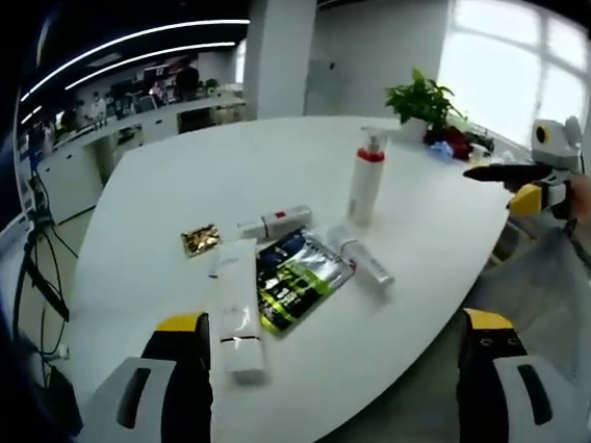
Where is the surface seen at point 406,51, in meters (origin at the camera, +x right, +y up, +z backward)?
(1.174, 1.969, -1.719)

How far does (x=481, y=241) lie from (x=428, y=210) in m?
0.143

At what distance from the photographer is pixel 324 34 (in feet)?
8.177

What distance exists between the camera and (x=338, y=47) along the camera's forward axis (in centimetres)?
240.4

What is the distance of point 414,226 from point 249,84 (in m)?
2.894

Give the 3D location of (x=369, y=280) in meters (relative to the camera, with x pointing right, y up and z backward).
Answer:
(0.091, -0.074, -0.257)

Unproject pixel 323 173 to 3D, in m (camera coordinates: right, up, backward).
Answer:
(0.069, 0.124, -0.552)

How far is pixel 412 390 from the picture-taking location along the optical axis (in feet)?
0.500

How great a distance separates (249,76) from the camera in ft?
7.887

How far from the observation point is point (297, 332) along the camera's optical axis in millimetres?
221

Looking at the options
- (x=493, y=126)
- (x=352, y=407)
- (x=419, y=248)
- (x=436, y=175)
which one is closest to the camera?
(x=352, y=407)

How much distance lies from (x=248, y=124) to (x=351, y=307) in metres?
1.033

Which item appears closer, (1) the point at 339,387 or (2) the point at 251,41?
(1) the point at 339,387

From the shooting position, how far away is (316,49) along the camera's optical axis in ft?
8.869

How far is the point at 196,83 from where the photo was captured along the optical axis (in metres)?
3.038

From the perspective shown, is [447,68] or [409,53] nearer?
[447,68]

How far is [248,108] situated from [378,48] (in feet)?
6.169

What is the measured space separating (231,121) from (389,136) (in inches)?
134.05

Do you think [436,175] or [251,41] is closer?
[436,175]

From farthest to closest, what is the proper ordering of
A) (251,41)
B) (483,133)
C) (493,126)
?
(251,41)
(493,126)
(483,133)

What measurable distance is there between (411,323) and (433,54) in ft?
8.623

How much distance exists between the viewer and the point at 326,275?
284 millimetres

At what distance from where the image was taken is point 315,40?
264.1cm
